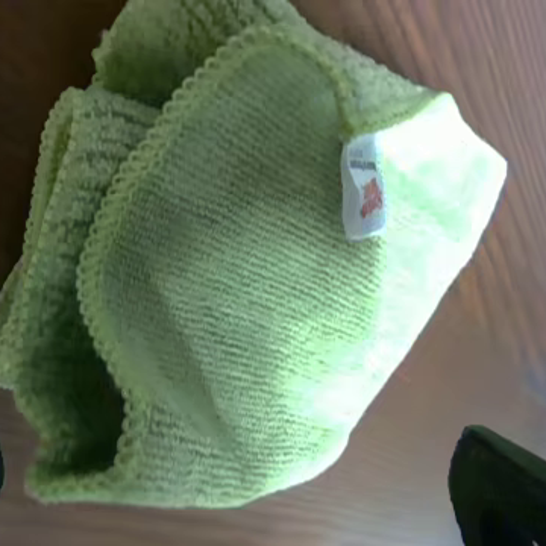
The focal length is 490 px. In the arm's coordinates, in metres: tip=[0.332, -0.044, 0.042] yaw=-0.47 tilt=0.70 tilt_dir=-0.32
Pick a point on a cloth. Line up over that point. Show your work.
Cloth: at (194, 357)
Where the gripper would land: (195, 431)
Error right in the image: about 0.010 m
Error up in the image: about 0.007 m
Image right, in the arm's axes = (cos(yaw), sin(yaw)) = (cos(-0.47), sin(-0.47)) = (0.892, -0.453)
Image up, in the arm's axes = (-sin(yaw), cos(yaw)) = (0.453, 0.892)
Move = error right * image right + error up * image up = 0.010 * (0.892, -0.453) + 0.007 * (0.453, 0.892) = (0.012, 0.002) m
Target = tip + move = (0.332, -0.044) + (0.012, 0.002) = (0.344, -0.042) m
Distance to move = sqrt(0.012^2 + 0.002^2) = 0.012 m
Lined up already (within 0.02 m)? 0.012 < 0.02, so yes
